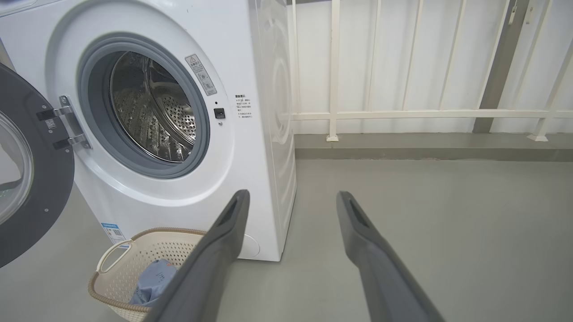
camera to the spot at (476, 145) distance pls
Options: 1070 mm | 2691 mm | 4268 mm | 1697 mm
1070 mm
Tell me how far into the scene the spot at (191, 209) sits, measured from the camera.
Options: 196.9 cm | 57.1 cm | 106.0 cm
57.1 cm
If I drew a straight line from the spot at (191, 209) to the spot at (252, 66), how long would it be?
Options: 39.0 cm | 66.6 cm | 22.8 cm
39.0 cm
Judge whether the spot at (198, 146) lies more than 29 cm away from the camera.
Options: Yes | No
Yes
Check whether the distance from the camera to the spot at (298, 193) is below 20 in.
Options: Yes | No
No
